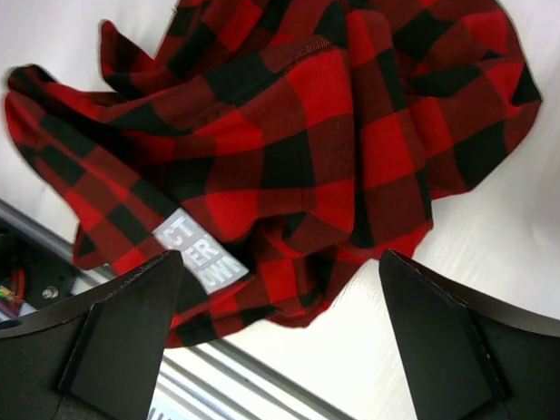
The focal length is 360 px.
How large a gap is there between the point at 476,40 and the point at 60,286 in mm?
473

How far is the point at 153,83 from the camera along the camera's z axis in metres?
0.268

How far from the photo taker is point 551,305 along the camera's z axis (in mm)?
280

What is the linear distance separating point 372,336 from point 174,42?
1.095ft

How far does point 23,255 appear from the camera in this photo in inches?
16.22

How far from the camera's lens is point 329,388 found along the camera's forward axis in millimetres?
333

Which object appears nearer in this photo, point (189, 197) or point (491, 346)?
point (491, 346)

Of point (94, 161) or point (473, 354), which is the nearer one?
point (473, 354)

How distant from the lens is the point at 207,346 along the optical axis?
366 mm

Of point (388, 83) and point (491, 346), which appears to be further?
point (388, 83)

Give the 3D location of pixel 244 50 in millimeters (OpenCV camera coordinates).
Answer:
(-28, -127, 283)

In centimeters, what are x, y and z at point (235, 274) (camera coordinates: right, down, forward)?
(-3.5, 5.0, 27.7)

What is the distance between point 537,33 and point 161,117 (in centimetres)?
29.2

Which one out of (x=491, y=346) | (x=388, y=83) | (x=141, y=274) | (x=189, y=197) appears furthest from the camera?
(x=189, y=197)

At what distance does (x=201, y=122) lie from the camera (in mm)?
247

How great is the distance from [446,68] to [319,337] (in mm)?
254

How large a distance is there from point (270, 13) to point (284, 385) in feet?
1.096

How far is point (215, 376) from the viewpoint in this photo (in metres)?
0.365

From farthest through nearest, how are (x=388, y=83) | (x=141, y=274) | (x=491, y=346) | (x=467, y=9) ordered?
(x=467, y=9) → (x=388, y=83) → (x=141, y=274) → (x=491, y=346)

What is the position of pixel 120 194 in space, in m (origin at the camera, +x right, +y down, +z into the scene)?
(-0.121, -0.012, 0.270)

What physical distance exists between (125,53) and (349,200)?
0.265 m

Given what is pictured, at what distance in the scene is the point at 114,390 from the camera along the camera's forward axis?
0.307ft

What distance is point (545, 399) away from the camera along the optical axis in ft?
0.192
